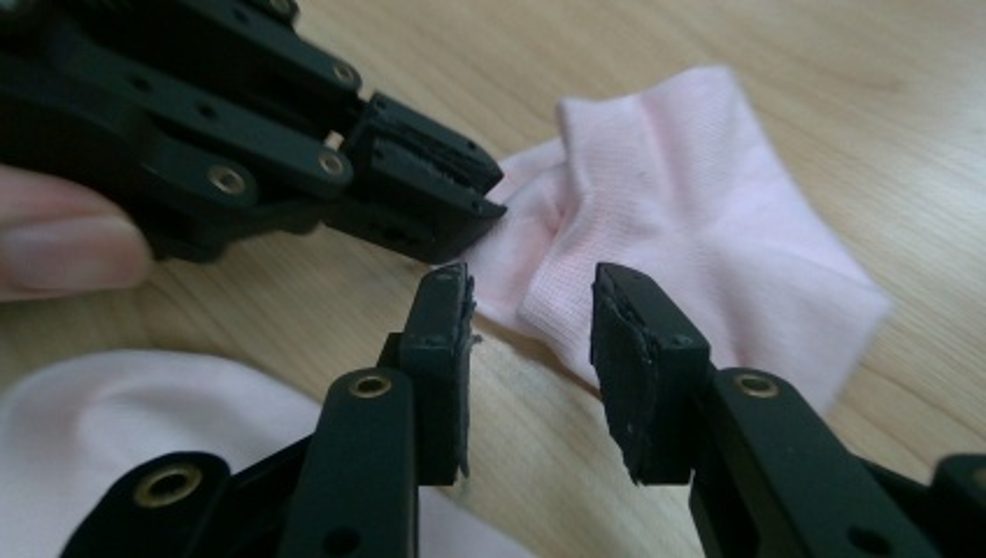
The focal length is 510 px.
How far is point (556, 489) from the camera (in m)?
0.116
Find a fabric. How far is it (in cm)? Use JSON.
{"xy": [659, 191], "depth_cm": 11.8}
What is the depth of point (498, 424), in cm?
12.3
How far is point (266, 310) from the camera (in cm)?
13.7
